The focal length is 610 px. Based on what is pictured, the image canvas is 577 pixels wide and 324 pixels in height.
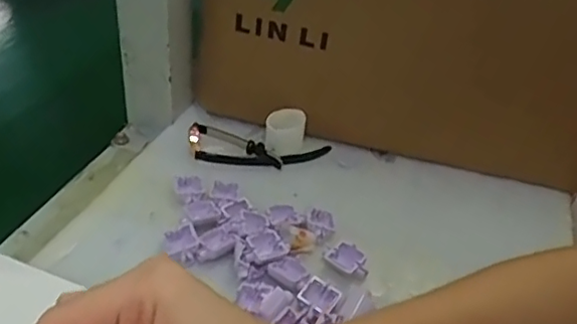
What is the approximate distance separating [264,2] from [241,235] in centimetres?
16.7

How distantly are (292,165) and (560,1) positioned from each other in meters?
0.21

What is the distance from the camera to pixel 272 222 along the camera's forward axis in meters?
0.39

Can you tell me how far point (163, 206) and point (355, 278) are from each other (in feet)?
0.43

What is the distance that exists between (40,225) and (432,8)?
0.34 metres

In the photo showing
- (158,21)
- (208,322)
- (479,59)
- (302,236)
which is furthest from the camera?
(479,59)

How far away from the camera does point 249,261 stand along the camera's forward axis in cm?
35.5

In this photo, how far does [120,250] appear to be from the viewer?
0.37 m

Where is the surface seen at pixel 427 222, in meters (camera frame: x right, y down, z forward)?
(0.101, 0.044, 0.443)

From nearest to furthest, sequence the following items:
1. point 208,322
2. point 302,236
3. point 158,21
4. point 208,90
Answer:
1. point 208,322
2. point 302,236
3. point 158,21
4. point 208,90

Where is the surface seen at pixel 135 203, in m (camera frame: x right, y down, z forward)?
(-0.100, 0.027, 0.400)

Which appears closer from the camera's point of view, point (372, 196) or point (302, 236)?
point (302, 236)

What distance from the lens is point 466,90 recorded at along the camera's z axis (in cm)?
61.2

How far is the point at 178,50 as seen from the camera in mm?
457

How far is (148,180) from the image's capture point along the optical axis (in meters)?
0.42

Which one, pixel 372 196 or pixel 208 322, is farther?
pixel 372 196

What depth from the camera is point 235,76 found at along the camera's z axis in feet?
1.55

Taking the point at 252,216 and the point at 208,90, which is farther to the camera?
the point at 208,90

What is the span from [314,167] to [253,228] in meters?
0.10

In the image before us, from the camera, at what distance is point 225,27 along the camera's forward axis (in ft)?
1.48

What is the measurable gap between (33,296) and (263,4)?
0.24 m

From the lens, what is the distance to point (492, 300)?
0.28 meters

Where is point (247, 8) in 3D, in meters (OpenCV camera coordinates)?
(-0.029, -0.109, 0.433)
